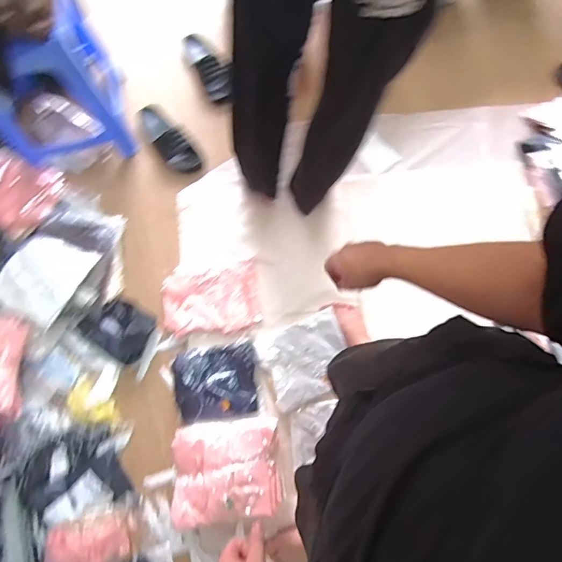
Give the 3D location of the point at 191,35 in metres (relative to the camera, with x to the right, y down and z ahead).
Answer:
(-0.305, -0.830, 1.458)

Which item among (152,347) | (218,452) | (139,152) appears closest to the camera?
(218,452)

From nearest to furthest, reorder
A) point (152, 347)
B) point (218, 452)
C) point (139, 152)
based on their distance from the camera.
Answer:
point (218, 452) < point (152, 347) < point (139, 152)

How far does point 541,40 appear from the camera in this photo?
146.5 cm

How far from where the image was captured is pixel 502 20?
57.22 inches

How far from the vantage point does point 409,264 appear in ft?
1.596

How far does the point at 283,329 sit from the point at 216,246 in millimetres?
334

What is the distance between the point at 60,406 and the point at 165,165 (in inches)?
31.81

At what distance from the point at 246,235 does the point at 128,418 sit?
641 mm

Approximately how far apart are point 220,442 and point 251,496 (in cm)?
16.0

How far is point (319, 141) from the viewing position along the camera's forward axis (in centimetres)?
105.6

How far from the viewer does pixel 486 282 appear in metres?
0.408

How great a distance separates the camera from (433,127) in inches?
57.19

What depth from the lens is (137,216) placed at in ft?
4.549

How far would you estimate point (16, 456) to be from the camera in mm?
1142

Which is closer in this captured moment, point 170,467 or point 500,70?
point 170,467

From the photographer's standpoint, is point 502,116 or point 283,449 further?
point 502,116

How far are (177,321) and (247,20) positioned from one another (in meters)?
0.816

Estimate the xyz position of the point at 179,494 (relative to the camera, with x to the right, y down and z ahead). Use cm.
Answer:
(-26.9, 56.5, 114.3)

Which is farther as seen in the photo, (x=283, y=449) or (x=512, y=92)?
(x=512, y=92)

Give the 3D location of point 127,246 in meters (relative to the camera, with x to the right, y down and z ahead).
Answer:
(-0.482, -0.107, 1.353)

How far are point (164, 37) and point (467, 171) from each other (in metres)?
1.114

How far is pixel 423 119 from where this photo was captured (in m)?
1.452
